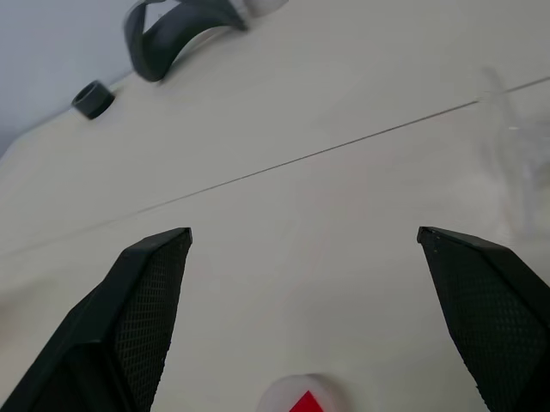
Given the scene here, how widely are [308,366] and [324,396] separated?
0.016m

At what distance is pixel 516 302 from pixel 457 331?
0.072 ft

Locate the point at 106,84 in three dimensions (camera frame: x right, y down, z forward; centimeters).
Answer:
(-33.3, -24.5, 67.9)

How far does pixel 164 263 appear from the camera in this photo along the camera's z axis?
0.079 m

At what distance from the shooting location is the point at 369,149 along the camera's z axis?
234 mm

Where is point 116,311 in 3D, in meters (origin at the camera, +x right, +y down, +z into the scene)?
(-0.027, 0.019, 0.058)

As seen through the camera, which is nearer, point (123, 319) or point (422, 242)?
point (123, 319)

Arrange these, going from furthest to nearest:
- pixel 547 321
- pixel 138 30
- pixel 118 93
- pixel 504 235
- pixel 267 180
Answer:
pixel 118 93, pixel 138 30, pixel 267 180, pixel 504 235, pixel 547 321

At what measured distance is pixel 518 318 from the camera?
0.061 meters

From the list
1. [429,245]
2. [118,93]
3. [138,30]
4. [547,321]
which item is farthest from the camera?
[118,93]

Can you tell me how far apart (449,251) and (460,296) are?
0.037 ft

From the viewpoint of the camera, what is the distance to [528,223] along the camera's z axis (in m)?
0.156

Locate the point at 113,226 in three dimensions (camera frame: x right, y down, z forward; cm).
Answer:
(-15.9, 2.1, 34.2)

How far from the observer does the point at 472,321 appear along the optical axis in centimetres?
7.5

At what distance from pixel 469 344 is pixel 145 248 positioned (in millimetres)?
76

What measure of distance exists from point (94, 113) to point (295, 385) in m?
0.598

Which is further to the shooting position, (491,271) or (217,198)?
(217,198)

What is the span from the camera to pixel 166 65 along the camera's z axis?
0.511 metres

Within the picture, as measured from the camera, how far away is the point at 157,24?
1.586 feet

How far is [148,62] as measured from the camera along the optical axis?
0.486 meters

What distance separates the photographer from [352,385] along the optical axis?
148mm

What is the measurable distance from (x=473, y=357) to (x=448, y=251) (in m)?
0.025

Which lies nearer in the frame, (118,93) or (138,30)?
(138,30)
